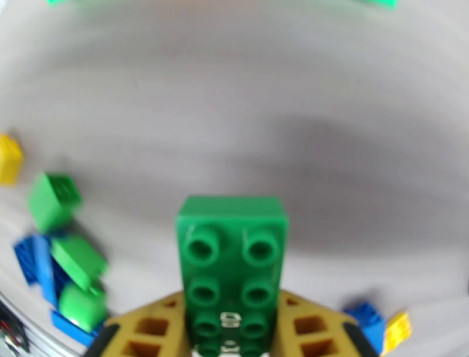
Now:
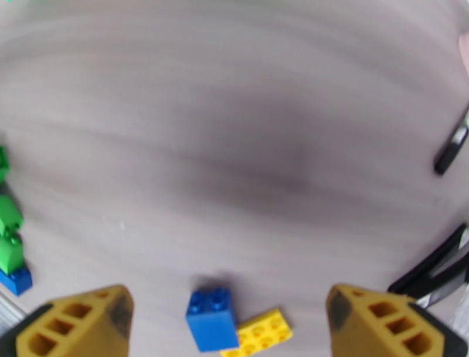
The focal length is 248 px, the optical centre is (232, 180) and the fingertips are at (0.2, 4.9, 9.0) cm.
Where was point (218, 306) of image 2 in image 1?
[375, 318]
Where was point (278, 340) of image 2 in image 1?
[403, 338]
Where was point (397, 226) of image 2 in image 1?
out of view
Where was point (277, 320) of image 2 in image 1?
[405, 320]
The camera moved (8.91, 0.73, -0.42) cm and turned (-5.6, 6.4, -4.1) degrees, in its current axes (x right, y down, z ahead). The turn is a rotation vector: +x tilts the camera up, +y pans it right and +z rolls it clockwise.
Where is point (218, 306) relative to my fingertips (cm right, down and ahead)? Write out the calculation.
Match in image 1: (375, 318)
Lens distortion: too large to triangulate
Depth by eye ~ 14.8 cm
Right of the camera ~ -0.9 cm
Down from the camera ~ 8.4 cm
Offset = (right, down, depth) - fingertips = (-0.9, 8.4, 14.8) - (0.2, 4.9, 9.0) = (-1.1, 3.5, 5.8) cm
Between the fingers? no
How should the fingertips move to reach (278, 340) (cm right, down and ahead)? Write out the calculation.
Match in image 1: (403, 338)
Lens distortion: too large to triangulate
Depth by eye ~ 16.9 cm
Right of the camera ~ 3.8 cm
Down from the camera ~ 13.3 cm
Offset = (right, down, depth) - fingertips = (3.8, 13.3, 16.9) - (0.2, 4.9, 9.0) = (3.6, 8.4, 7.9) cm
Between the fingers? no
